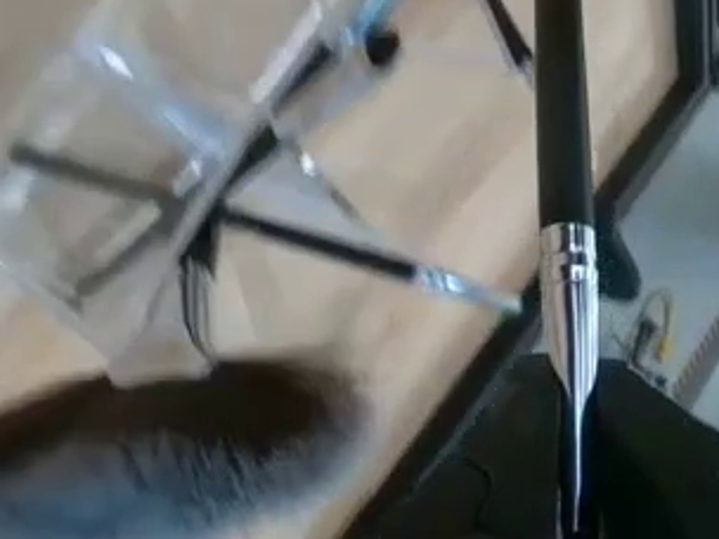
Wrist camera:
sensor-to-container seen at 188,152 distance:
249 mm
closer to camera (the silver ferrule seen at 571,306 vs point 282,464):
the silver ferrule seen at 571,306
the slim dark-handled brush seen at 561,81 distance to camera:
108 mm
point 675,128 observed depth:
482 mm
